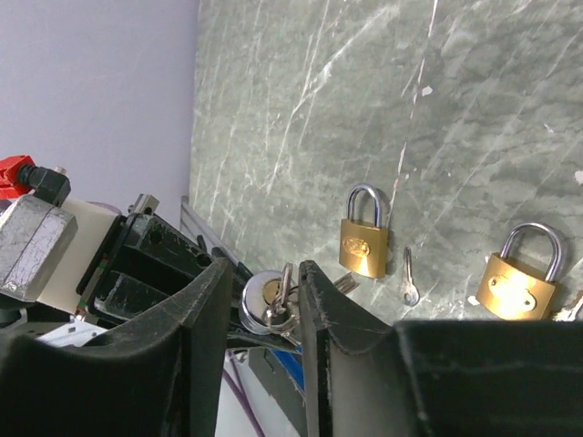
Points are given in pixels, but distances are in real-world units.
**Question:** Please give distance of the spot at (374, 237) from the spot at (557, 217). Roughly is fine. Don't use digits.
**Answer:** thirteen centimetres

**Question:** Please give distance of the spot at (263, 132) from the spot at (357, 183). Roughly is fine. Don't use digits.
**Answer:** eighteen centimetres

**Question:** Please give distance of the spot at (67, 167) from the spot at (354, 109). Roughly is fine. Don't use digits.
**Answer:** fifty-three centimetres

